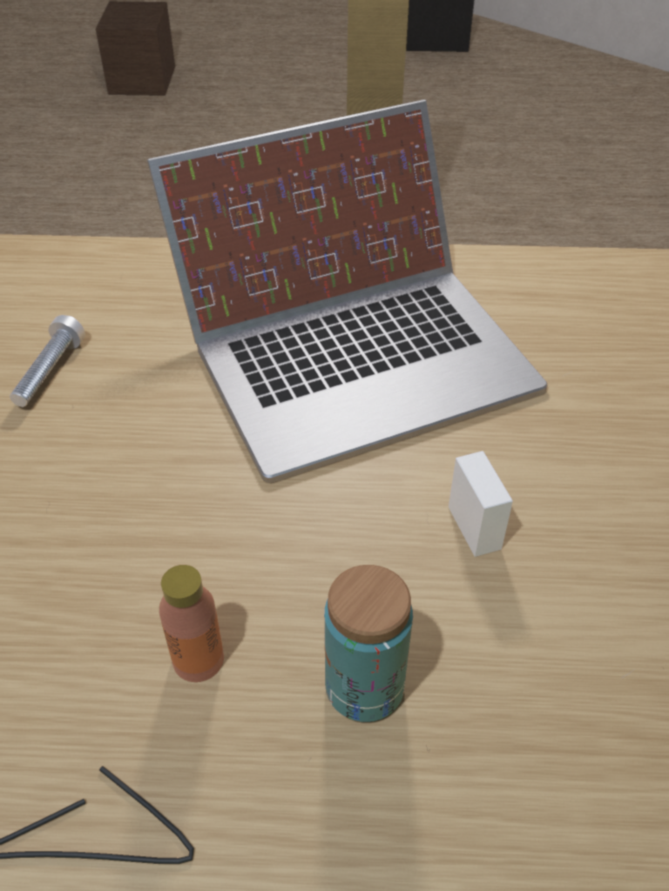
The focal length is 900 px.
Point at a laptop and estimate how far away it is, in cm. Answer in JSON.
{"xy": [331, 290], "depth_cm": 105.0}
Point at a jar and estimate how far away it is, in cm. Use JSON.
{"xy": [367, 641], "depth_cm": 62.7}
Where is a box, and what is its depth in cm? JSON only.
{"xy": [479, 503], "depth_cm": 78.3}
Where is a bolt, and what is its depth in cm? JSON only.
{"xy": [41, 367], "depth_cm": 96.3}
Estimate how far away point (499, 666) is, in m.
0.753
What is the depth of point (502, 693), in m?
0.736
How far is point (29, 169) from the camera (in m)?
3.037
